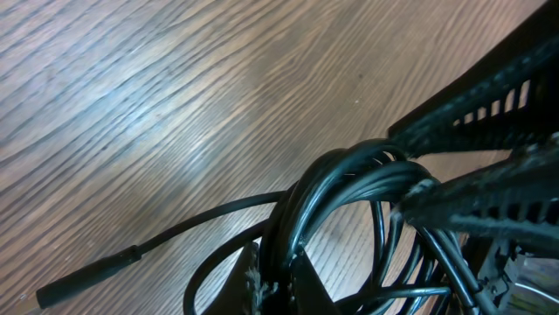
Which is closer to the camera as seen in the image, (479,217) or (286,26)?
(479,217)

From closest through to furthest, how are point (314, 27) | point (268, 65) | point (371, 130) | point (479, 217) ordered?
point (479, 217) < point (268, 65) < point (314, 27) < point (371, 130)

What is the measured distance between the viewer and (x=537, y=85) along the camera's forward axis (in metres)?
0.105

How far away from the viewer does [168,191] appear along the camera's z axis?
18.9 cm

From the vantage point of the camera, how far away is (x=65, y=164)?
164 millimetres

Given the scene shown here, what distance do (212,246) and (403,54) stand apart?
10.23 inches

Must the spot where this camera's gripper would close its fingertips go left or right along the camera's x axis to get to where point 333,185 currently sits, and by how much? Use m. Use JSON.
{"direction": "right", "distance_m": 0.019}

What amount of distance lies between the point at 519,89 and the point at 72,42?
0.227 metres

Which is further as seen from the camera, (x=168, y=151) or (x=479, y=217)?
(x=168, y=151)

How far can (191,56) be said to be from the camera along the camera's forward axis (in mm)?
197

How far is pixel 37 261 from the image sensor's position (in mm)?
158

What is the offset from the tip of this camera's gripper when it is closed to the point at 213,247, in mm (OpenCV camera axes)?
(-47, 30, 107)

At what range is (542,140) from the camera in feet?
0.379

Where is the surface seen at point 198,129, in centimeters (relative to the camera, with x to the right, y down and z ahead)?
(-5.7, -2.0, 19.9)

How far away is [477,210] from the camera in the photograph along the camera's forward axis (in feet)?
0.307

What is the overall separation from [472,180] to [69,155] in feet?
0.652

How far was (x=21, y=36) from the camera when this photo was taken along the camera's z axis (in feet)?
0.511

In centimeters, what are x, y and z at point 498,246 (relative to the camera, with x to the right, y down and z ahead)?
(24.4, 9.9, 31.4)

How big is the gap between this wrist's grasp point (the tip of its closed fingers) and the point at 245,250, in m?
0.014

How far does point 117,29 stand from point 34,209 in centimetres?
11.7

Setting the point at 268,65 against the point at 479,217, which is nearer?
the point at 479,217

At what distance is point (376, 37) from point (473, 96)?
0.201 meters

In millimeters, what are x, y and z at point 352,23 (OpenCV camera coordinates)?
(67, -125, 262)

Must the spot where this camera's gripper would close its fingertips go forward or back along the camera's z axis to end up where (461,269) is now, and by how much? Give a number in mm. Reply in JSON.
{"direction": "forward", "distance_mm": 19}

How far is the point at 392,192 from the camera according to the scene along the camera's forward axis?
10.7 cm

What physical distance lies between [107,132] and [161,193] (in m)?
0.050

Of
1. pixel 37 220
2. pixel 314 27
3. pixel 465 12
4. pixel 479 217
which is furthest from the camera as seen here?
pixel 465 12
